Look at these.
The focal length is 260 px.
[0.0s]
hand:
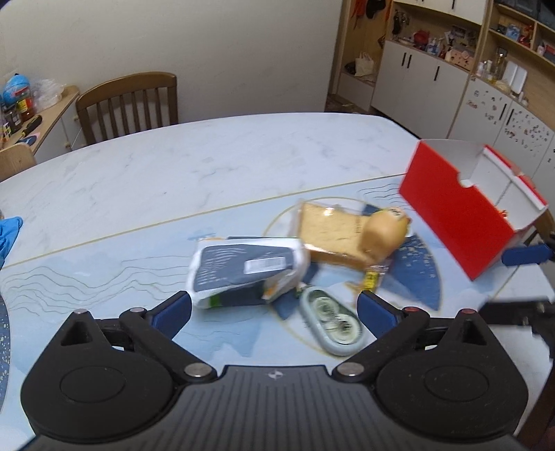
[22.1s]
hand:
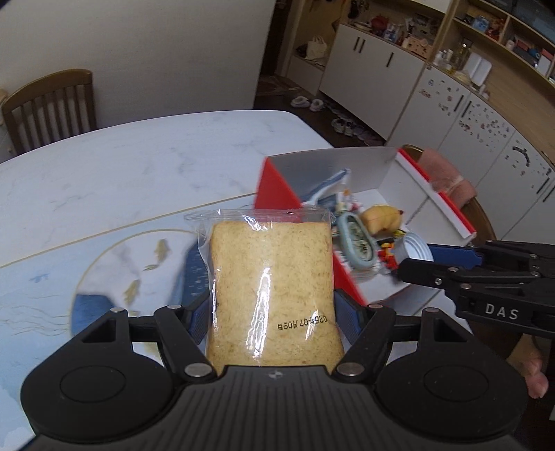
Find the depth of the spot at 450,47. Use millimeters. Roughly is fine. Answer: 1264 mm
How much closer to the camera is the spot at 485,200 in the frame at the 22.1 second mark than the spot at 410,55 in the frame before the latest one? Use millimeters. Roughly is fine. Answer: 377 mm
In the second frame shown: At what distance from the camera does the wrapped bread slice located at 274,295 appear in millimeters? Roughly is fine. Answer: 137 mm
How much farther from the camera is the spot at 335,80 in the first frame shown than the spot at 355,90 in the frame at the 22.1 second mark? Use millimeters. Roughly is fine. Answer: 752 mm
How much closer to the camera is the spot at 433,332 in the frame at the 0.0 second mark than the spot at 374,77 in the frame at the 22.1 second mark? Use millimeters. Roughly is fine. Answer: 1744 mm
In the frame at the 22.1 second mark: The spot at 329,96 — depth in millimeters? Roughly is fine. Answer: 2360 mm
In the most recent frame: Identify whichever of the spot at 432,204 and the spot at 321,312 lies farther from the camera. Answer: the spot at 432,204
